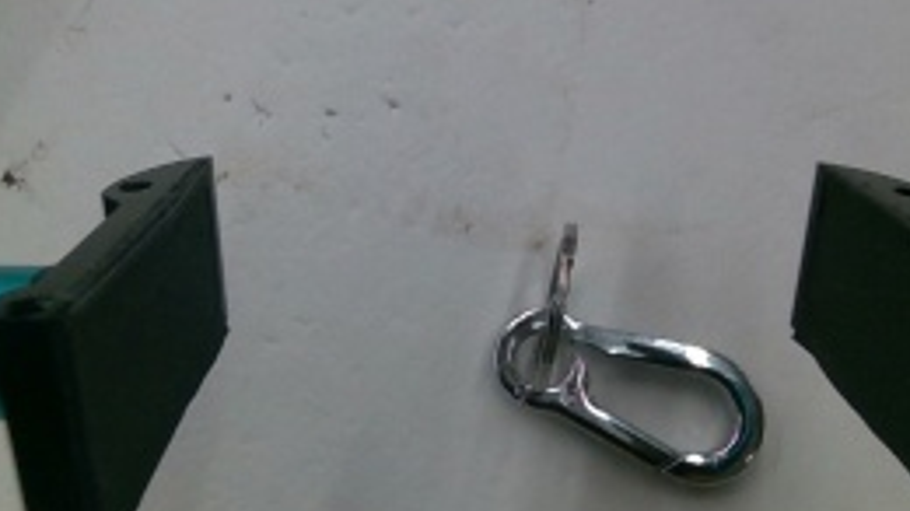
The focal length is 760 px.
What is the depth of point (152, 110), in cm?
17.7
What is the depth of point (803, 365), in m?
0.142
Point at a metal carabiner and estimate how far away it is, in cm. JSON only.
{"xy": [554, 393], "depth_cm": 13.9}
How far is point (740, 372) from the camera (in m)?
0.139
